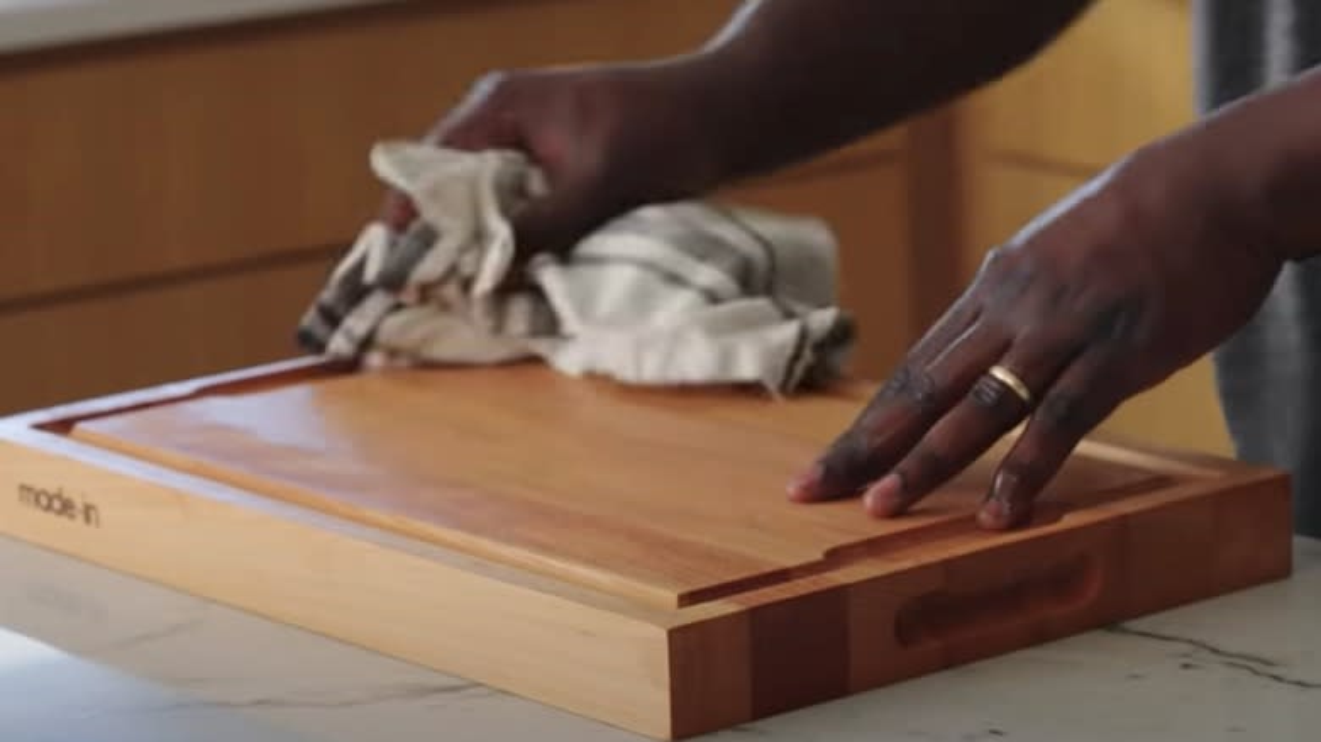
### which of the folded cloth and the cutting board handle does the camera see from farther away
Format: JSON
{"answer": "folded cloth"}

